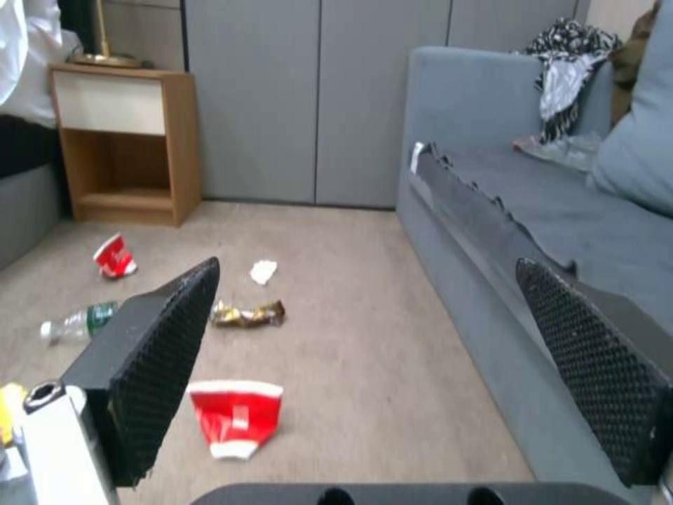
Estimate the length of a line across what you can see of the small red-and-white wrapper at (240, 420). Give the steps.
Actual size ≈ 13.3 cm
Opposite edges: (198, 420), (277, 420)
Size in the image = 277 - 198 = 79 px
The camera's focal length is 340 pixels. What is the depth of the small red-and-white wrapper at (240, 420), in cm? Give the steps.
Depth = focal length · actual size / size in the image = 340 · 13.3 / 79 = 57.2 cm
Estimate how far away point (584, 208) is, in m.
0.714
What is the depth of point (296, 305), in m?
0.937
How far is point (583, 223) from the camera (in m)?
0.632
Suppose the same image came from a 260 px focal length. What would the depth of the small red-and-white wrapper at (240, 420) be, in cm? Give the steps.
Depth = focal length · actual size / size in the image = 260 · 13.3 / 79 = 43.8 cm
